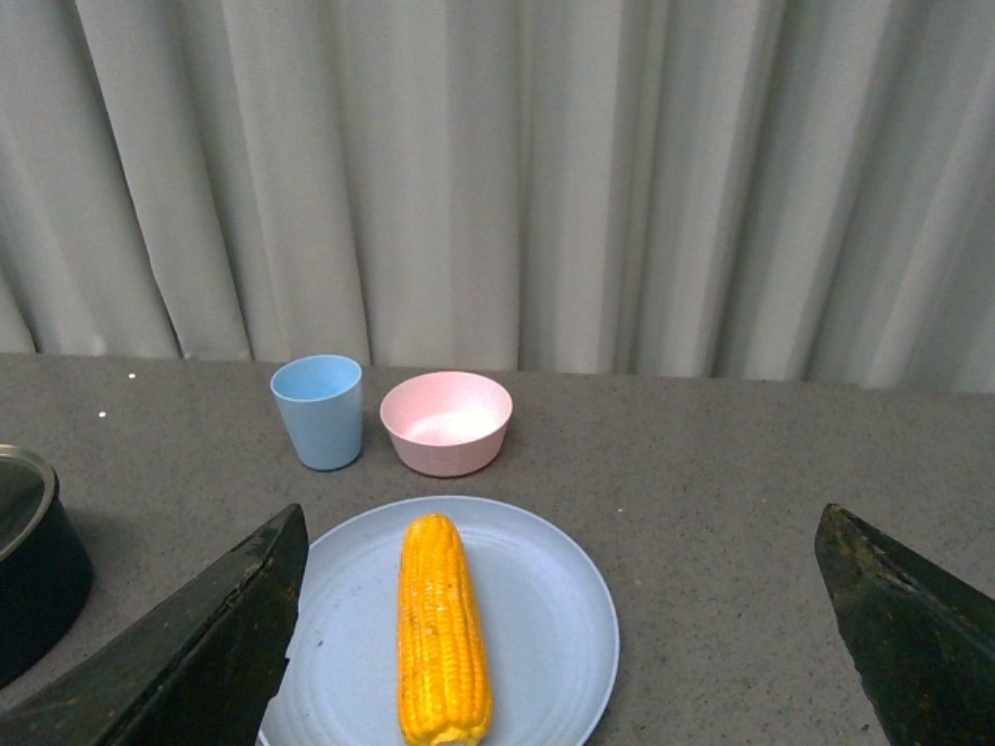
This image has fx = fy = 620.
What move in the plane normal to the approach direction makes the tool tip face the corn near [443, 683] head-on? -> left 1.5 in, down 9.1 in
Approach-axis distance from fingertips to the corn, please. -> 5.0 in
